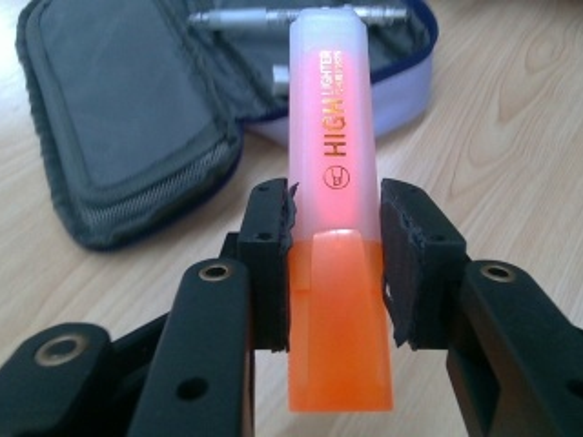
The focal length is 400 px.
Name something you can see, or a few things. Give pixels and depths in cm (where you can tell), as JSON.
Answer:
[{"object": "highlighter", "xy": [334, 182]}, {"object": "silver pen", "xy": [268, 19], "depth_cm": 26.4}, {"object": "pencil case", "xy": [122, 117], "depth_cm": 22.2}]

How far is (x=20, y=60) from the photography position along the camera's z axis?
265mm

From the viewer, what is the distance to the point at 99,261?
203 mm

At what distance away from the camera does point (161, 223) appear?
0.198 meters

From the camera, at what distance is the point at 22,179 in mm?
230

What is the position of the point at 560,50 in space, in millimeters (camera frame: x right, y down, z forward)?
(194, -122, 274)

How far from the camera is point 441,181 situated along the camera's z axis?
22.1 centimetres

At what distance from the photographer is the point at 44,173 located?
0.232 meters

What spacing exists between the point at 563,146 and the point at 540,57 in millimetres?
83

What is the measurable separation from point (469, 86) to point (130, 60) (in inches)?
8.49

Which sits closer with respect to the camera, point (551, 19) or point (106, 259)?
point (106, 259)

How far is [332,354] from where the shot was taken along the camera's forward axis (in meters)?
0.081

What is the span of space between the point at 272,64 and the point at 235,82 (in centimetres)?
3.1

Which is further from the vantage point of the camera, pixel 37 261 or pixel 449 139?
pixel 449 139

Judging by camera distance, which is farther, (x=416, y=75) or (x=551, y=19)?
(x=551, y=19)

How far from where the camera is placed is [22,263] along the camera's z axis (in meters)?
0.204

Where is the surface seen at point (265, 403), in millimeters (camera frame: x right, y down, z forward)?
(-11, 78, 167)

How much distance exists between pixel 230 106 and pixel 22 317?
14.5 centimetres
